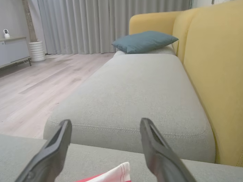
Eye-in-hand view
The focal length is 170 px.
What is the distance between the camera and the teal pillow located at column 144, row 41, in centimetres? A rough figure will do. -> 158
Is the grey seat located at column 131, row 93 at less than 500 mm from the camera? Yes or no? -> No.
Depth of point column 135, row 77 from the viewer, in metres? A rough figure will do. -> 0.86
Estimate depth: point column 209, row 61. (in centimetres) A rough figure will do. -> 70
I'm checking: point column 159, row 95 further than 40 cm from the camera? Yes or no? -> Yes.
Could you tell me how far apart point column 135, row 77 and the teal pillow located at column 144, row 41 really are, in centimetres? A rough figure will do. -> 82
